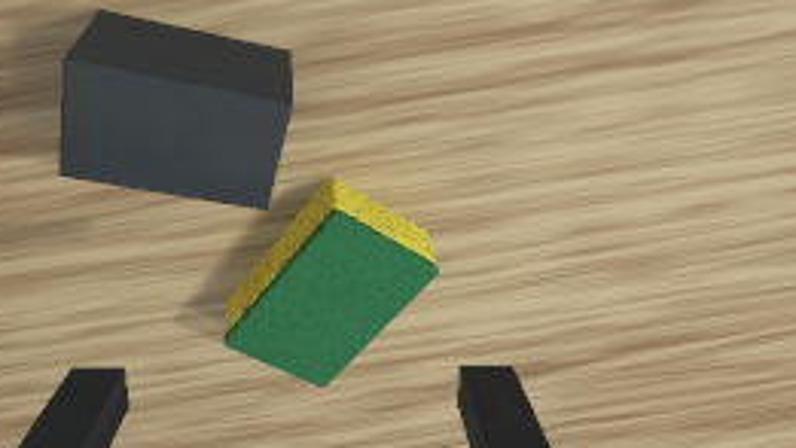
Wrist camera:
Query: How much does the wrist need to advance for the fingertips to be even with the block near [175, 111]?
(A) 8.1 centimeters (B) 3.9 centimeters (C) 16.9 centimeters
Result: (A) 8.1 centimeters
Query: Out of the point at [93, 361] and the sponge near [327, 284], which is closer to the end effector?
(A) the point at [93, 361] (B) the sponge near [327, 284]
Result: (B) the sponge near [327, 284]
Query: Should you shift left or right to be lined up with the block near [175, 111]?
(A) right (B) left
Result: (B) left
Query: Vertically, in the gripper's view, how far is the block near [175, 111] from the jaws' center line?
(A) up 5.4 centimeters (B) down 5.4 centimeters
Result: (A) up 5.4 centimeters
